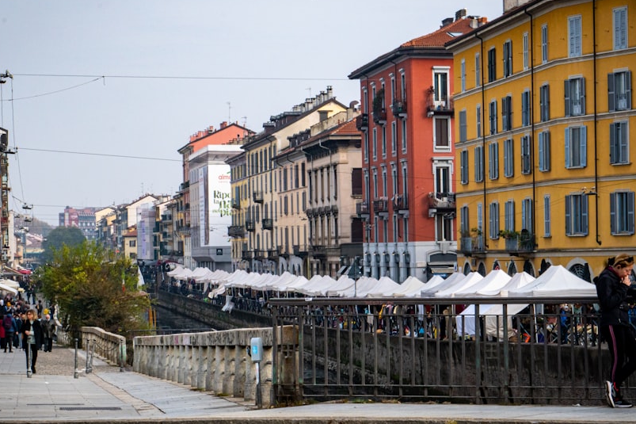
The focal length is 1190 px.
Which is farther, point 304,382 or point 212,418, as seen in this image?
point 304,382

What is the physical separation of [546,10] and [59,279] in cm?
2731

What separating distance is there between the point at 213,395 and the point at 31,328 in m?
14.5

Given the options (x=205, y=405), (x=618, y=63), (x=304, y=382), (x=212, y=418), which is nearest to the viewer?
(x=212, y=418)

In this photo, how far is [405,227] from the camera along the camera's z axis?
3119 inches

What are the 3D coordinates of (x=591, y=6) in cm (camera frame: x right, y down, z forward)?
(1282, -962, 5596)

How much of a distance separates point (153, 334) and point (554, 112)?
2211cm

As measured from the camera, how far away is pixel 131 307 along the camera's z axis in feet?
189

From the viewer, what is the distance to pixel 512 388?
11.7m

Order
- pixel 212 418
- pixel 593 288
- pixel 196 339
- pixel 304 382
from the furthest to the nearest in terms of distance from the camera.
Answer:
pixel 593 288 → pixel 196 339 → pixel 304 382 → pixel 212 418

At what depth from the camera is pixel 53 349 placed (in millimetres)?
47718

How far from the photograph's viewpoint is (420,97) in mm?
77790

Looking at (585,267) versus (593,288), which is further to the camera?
(585,267)

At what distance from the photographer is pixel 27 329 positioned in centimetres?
3330

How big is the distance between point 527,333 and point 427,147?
6550 centimetres

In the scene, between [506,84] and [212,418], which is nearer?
[212,418]

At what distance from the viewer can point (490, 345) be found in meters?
12.6

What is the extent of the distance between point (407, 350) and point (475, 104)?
57610mm

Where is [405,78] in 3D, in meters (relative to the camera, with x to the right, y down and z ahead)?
(5.79, -8.90, 79.18)

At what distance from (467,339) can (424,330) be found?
648mm

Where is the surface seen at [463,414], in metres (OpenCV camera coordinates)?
(1.25, 1.74, 10.19)

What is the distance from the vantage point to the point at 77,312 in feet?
187

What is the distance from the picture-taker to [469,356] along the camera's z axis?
42.1 feet
